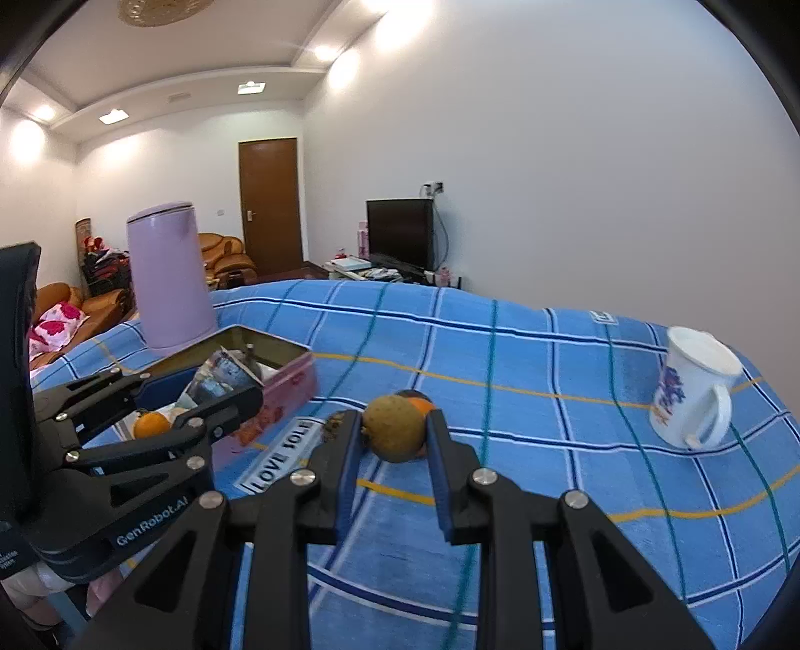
the yellow-brown fruit at (393, 420) physical width (millimeters) = 22
the yellow-brown fruit at (393, 420) depth estimate (millimeters) = 112
